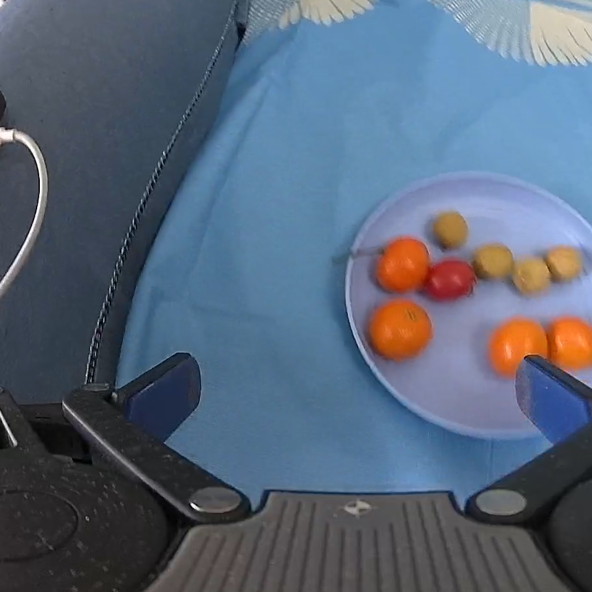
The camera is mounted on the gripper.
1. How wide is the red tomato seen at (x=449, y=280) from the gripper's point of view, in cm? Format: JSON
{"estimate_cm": 3.4}
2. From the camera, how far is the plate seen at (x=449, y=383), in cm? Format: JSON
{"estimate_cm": 29.2}
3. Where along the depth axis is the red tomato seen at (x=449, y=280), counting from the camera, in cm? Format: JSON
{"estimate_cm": 31.1}
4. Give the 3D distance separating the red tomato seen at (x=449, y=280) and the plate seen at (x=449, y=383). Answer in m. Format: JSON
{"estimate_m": 0.067}
